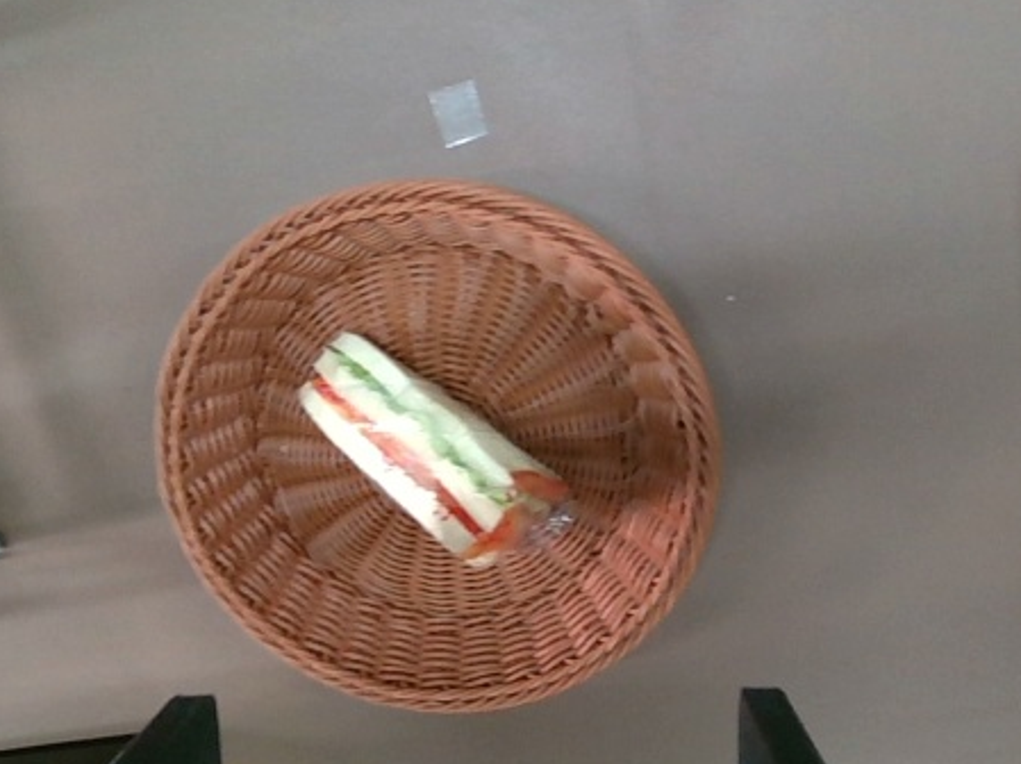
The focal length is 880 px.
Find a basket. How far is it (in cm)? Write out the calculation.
Pixel: (260, 505)
Edge pixels: (158, 447), (717, 447)
Apparent size = 717 − 158 = 559 px
Actual size ≈ 29.3 cm
Depth = focal length × actual size / apparent size = 880 × 29.3 / 559 = 46.1 cm
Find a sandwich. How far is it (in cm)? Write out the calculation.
Pixel: (437, 446)
Edge pixels: (314, 370), (528, 532)
Apparent size = √((528 − 314)² + (532 − 370)²) = 268 px
Actual size ≈ 14.5 cm
Depth = focal length × actual size / apparent size = 880 × 14.5 / 268 = 47.6 cm
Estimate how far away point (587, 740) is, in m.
0.565
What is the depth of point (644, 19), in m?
0.446
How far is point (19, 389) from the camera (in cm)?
52.3
